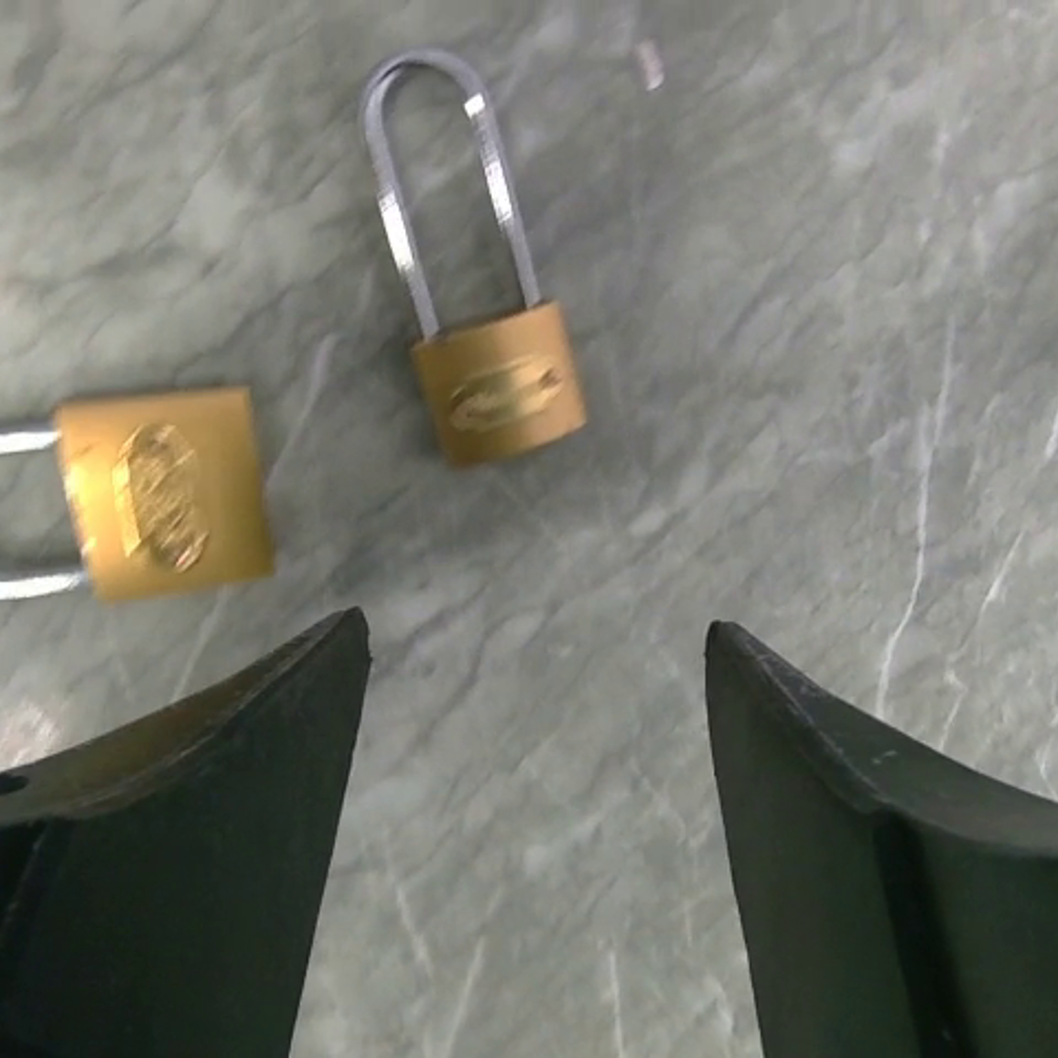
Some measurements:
Prompt: From the camera's view, is the claim 'the long-shackled padlock seen at 501,391 is not right of the short-shackled padlock seen at 164,486' mistaken?
Response: yes

Prompt: If the camera were level and pointing due south, would the short-shackled padlock seen at 164,486 be toward the west or east?
Response: east

